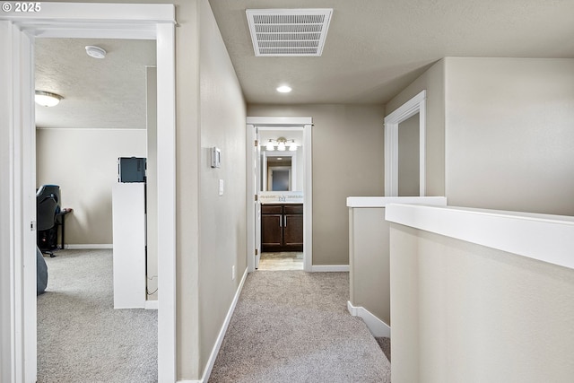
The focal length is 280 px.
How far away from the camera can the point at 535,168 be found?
246cm

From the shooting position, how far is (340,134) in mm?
3844

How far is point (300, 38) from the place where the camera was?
81.0 inches

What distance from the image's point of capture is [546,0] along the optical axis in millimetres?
1668

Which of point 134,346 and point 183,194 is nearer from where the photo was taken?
point 183,194

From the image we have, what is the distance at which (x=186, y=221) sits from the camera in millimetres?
1436

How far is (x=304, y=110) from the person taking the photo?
12.5 feet

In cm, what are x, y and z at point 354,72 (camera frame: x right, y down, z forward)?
(66, -117, 273)

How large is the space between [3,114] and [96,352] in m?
1.55

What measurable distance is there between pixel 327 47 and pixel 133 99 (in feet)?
9.16

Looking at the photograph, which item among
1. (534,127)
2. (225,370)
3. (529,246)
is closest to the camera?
(529,246)

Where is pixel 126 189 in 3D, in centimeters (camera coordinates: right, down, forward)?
(-149, -2, 260)

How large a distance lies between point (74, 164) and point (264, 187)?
143 inches

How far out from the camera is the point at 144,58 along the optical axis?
2.51 metres

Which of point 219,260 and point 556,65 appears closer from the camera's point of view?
point 219,260

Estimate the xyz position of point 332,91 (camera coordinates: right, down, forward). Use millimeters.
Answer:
(531, -1177, 3270)

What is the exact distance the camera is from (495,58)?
2.45 meters

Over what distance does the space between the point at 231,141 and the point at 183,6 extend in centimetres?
123

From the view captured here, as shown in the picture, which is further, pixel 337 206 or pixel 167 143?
pixel 337 206

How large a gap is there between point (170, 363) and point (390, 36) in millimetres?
2518

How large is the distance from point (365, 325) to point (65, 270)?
402 centimetres

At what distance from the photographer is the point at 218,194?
1.96 metres

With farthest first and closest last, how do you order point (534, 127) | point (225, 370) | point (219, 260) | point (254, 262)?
point (254, 262), point (534, 127), point (219, 260), point (225, 370)
